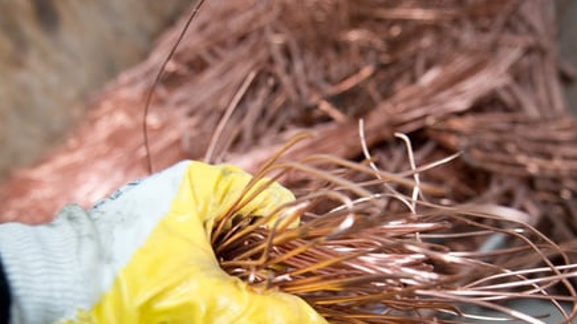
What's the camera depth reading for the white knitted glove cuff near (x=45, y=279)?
About 349mm.
